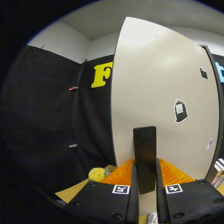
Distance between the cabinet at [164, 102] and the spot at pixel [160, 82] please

Approx. 4.1 cm.

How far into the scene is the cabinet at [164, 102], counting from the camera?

Approx. 14.9 cm.

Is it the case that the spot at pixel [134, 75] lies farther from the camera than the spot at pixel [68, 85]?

Nope.

